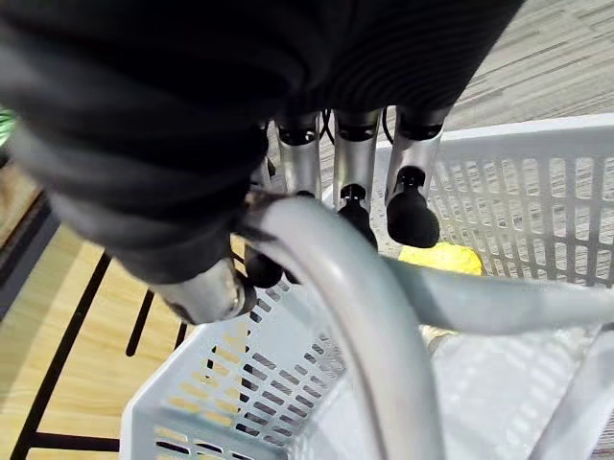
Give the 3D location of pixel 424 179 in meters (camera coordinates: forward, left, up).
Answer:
(0.134, -0.057, 0.029)

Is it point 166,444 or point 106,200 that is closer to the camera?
point 106,200

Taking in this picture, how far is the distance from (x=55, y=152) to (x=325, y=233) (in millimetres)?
55

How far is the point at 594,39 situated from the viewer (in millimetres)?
782

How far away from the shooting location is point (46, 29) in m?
0.04

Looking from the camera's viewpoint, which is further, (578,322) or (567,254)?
(567,254)

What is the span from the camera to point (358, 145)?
127mm

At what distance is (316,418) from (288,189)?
1.091 ft

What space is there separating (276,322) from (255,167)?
0.27 meters

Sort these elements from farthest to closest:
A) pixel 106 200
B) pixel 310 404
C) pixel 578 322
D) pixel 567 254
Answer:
1. pixel 310 404
2. pixel 567 254
3. pixel 578 322
4. pixel 106 200

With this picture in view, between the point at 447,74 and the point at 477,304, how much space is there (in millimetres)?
62

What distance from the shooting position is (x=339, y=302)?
2.66 inches

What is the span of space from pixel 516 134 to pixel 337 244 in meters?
0.20

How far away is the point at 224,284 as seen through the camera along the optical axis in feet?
0.30

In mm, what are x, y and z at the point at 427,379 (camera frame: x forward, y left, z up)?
(66, -29, -31)

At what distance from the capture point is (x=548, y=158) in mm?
197

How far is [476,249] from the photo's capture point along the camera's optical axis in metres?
0.31

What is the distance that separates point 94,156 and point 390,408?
7.7 cm

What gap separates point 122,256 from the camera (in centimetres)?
7.0

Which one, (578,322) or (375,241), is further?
(375,241)

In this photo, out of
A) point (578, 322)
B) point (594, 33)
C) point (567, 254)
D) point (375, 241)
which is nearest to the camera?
point (578, 322)

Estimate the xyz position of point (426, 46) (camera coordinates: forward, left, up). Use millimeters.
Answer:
(64, -28, 43)

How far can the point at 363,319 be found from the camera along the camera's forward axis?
65 millimetres
